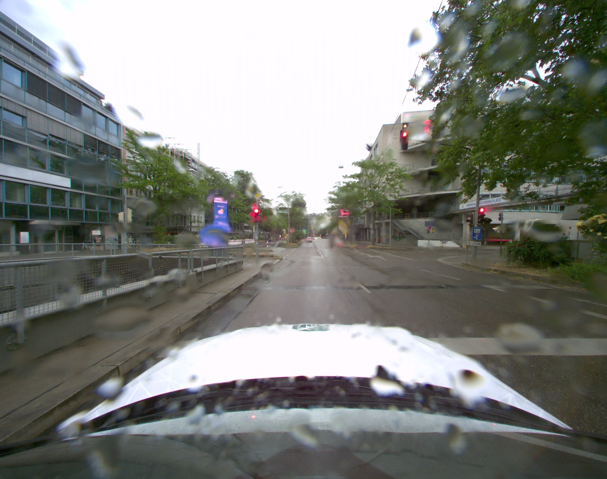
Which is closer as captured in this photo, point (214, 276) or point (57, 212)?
point (214, 276)

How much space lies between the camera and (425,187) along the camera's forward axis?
4113 centimetres

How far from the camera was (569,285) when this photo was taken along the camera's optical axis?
278 inches

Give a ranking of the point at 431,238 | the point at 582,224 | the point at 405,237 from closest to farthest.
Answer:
the point at 582,224
the point at 431,238
the point at 405,237

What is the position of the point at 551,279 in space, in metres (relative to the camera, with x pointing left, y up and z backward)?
(-8.24, -1.38, -7.68)

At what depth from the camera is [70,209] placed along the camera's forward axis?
73.3 ft

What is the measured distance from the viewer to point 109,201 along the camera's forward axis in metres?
26.7

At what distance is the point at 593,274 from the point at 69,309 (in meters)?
20.0

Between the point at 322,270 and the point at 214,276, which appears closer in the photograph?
the point at 214,276

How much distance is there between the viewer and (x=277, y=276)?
9454 millimetres

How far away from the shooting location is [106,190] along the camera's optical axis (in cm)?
2627

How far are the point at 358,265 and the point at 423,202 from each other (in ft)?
132

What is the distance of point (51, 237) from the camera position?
22.4 m

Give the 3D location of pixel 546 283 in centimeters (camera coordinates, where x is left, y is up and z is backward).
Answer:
(-793, -148, -754)

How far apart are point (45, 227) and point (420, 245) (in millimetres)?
45579

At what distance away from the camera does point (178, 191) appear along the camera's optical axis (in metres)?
26.4

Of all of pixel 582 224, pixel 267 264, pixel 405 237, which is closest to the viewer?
pixel 582 224

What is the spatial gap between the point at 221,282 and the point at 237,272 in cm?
224

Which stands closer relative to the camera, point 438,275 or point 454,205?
point 438,275

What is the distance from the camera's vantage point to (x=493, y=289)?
6.65 m

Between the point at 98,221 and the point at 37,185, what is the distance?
6.73m

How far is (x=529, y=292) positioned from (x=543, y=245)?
16.5 ft

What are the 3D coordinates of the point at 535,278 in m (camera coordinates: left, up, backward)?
(-8.21, -1.44, -8.19)
